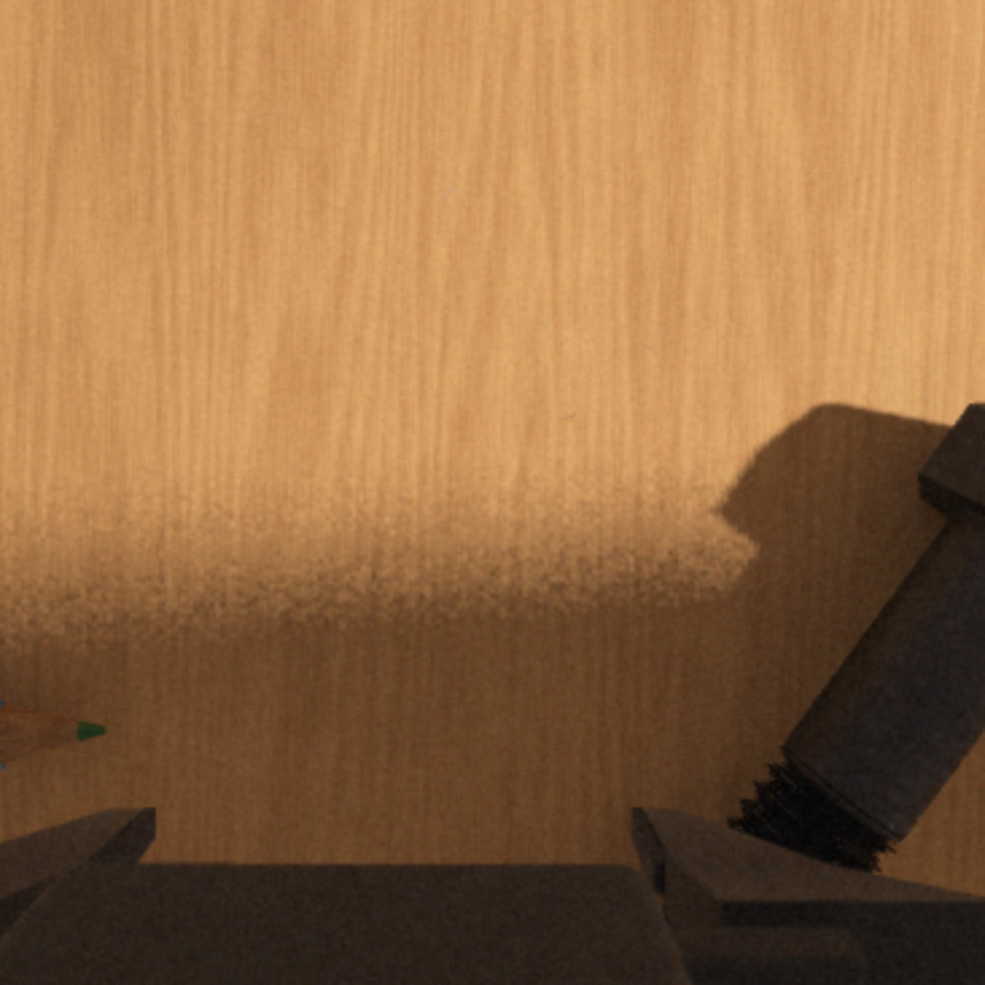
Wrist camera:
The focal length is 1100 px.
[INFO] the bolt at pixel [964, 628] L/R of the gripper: Right.
